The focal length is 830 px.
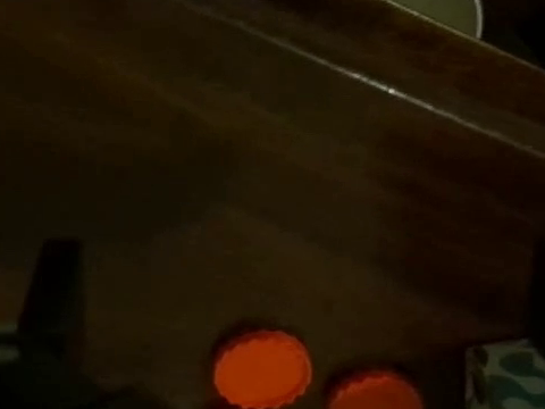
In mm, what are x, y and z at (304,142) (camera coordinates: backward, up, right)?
(-229, 17, 8)

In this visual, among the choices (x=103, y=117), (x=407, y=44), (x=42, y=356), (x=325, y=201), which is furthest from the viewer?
(x=407, y=44)

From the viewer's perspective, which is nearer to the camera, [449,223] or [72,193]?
[72,193]

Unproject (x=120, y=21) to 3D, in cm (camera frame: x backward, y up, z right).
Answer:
(-20.1, 4.5, -3.7)

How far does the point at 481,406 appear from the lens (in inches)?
10.69

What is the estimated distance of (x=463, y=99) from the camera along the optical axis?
23.6 cm

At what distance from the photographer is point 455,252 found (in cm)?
25.7

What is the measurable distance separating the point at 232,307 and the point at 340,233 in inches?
1.64

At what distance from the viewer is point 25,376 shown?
0.107m

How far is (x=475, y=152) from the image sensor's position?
23.7 cm

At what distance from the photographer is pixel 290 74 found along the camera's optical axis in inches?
8.50

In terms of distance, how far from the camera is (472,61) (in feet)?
1.168

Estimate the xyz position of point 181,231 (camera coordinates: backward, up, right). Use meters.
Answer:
(-0.241, -0.008, -0.027)

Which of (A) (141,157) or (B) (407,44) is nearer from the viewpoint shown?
(A) (141,157)

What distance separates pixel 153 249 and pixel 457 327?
100mm

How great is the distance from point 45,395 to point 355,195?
149mm

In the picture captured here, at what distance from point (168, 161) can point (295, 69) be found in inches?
1.69

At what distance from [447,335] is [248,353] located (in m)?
0.064

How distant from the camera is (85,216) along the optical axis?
234 mm

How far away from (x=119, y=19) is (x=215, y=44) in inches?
0.98

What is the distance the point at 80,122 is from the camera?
216 mm

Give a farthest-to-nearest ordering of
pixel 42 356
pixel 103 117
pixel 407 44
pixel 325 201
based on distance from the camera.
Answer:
pixel 407 44, pixel 325 201, pixel 103 117, pixel 42 356

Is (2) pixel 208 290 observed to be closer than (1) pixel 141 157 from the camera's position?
No
